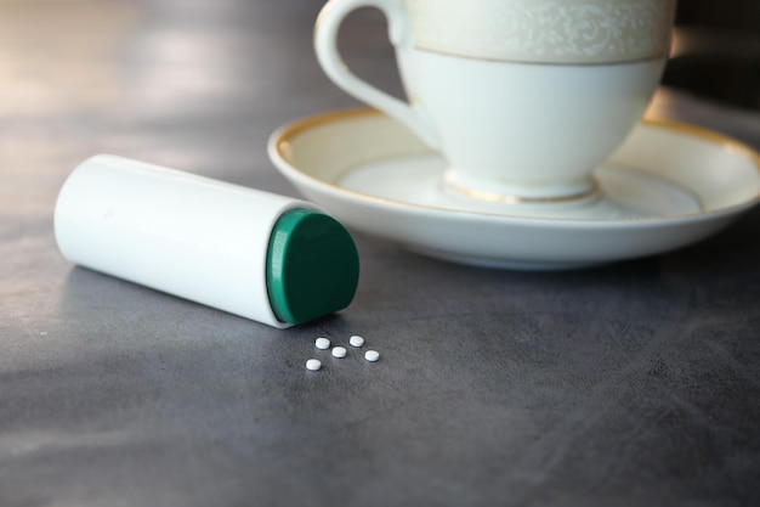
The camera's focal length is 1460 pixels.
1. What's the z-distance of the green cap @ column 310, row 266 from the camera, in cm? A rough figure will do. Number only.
34
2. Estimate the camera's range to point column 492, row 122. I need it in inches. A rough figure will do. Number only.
15
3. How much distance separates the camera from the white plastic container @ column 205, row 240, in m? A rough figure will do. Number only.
0.35
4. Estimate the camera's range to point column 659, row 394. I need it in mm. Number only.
322
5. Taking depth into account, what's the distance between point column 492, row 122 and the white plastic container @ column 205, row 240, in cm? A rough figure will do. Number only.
9
